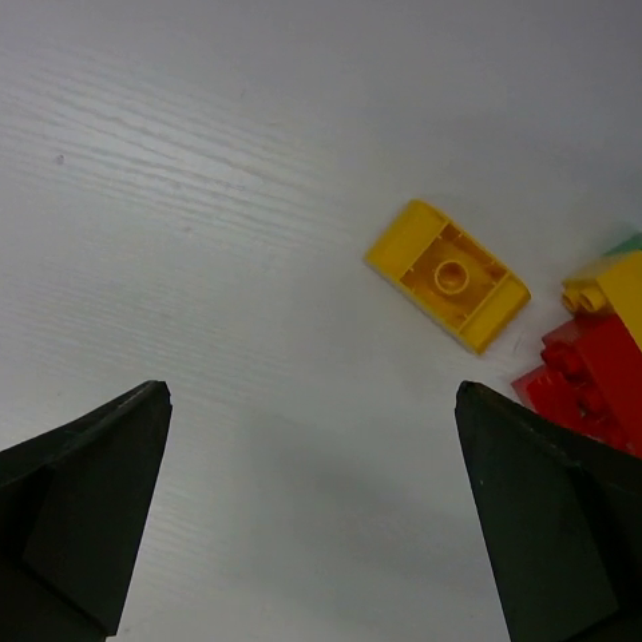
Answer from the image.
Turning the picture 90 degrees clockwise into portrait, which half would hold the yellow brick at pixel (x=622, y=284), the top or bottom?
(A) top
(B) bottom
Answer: B
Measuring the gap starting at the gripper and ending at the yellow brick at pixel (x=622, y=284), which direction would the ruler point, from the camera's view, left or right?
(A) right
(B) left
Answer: A
